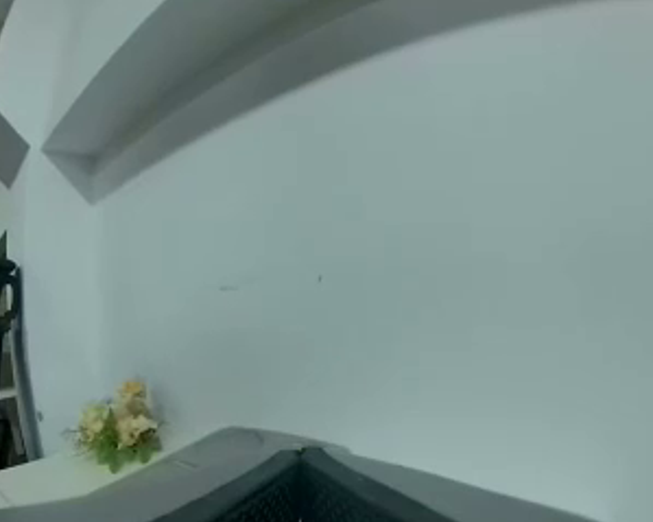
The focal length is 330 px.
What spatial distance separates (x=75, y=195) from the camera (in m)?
0.778

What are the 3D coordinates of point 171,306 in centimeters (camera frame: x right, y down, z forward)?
(-30.0, 8.6, 59.4)

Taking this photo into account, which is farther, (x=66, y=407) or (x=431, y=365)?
(x=66, y=407)

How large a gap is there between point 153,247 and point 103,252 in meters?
0.264

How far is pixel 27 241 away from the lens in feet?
2.171

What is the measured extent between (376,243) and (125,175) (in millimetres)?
666

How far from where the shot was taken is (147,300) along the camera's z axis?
2.097ft

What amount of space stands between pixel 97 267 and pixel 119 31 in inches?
23.29

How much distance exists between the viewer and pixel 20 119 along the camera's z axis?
65.7cm

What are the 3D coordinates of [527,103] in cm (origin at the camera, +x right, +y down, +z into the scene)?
(21.5, -17.0, 31.5)

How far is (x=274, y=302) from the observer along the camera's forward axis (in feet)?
1.529

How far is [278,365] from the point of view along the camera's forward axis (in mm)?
455

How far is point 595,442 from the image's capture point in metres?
0.256

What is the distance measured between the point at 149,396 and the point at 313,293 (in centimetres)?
48.8

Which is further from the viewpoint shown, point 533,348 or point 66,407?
point 66,407

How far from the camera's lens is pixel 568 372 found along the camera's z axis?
280 mm

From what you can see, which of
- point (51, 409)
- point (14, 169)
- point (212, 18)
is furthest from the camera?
point (14, 169)
